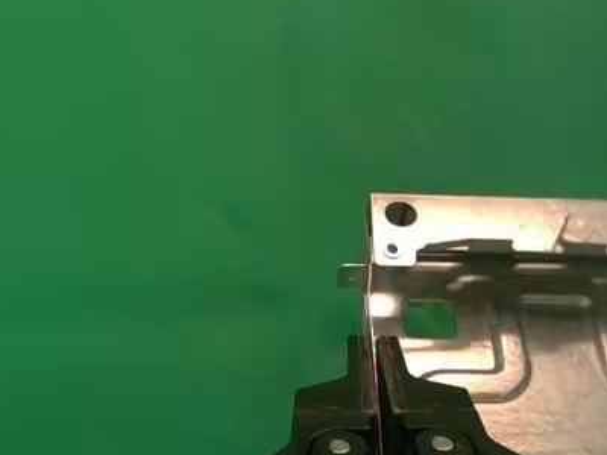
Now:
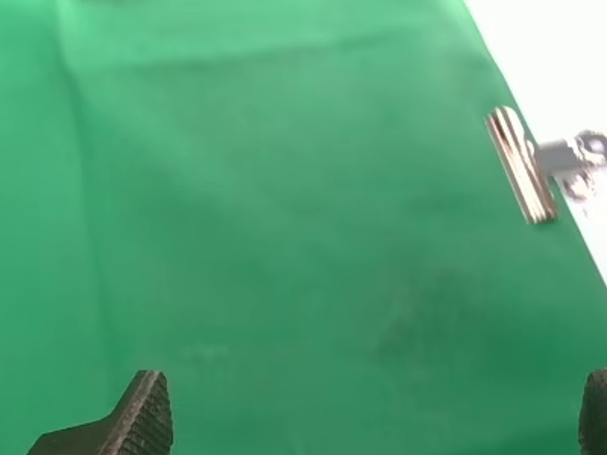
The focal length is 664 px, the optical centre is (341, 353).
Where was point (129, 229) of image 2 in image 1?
out of view
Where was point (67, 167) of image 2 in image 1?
out of view
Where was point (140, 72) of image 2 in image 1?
out of view
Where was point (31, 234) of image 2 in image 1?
out of view
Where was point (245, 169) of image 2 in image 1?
out of view
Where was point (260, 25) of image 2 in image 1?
out of view
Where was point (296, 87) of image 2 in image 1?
out of view
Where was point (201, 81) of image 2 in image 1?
out of view
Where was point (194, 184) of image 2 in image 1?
out of view
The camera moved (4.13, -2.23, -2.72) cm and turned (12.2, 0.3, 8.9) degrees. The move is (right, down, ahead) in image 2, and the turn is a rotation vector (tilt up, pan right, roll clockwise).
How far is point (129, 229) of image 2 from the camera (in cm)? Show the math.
Match in image 1: out of view, so can't triangulate
Estimated depth ≈ 30.6 cm
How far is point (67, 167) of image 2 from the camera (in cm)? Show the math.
Match in image 1: out of view, so can't triangulate
Estimated depth ≈ 32.0 cm
